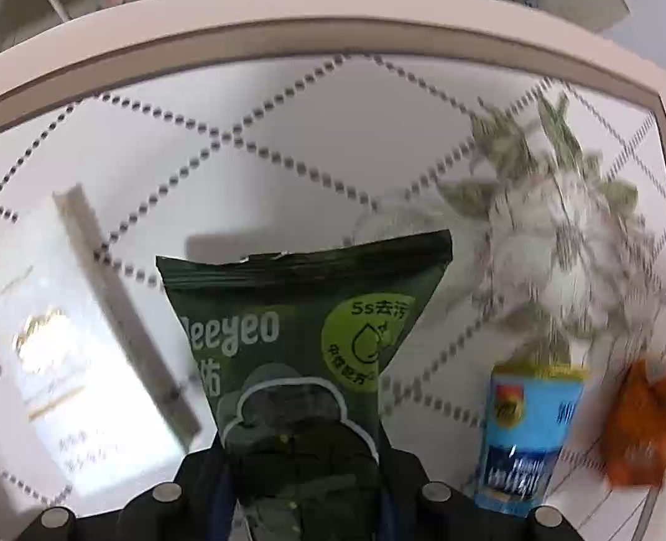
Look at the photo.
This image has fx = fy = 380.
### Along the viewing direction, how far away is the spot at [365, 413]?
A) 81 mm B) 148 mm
A

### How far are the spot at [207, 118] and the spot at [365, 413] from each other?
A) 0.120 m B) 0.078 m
A

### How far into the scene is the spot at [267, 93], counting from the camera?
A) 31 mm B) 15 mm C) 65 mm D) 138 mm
D

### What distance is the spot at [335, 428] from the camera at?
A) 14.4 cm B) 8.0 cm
B

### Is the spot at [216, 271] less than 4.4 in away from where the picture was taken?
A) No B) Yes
B

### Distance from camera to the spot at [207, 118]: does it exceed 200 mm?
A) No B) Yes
A

